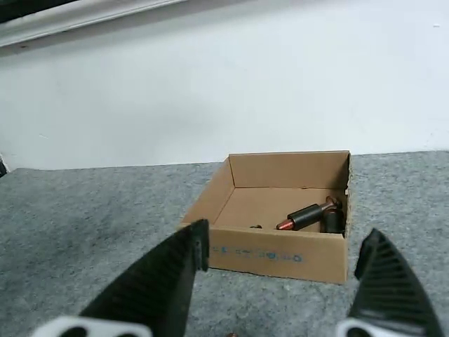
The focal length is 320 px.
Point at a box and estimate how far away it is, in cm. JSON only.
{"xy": [280, 258], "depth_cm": 27.2}
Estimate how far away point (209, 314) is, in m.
0.264
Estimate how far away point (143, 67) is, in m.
0.478
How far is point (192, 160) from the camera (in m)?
0.539
